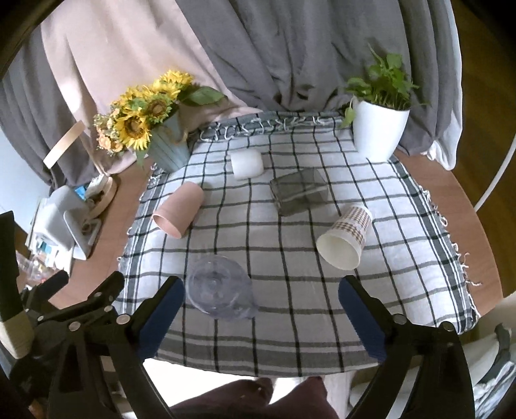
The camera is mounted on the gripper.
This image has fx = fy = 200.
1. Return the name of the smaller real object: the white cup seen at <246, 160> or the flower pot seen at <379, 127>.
the white cup
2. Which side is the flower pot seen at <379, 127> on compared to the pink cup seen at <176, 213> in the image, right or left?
right
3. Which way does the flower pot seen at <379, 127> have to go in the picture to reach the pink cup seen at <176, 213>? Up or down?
down
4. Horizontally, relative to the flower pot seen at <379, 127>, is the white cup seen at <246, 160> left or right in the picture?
left
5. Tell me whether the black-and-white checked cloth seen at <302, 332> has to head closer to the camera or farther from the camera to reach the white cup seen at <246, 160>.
farther
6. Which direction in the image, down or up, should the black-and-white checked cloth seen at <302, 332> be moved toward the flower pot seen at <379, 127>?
up
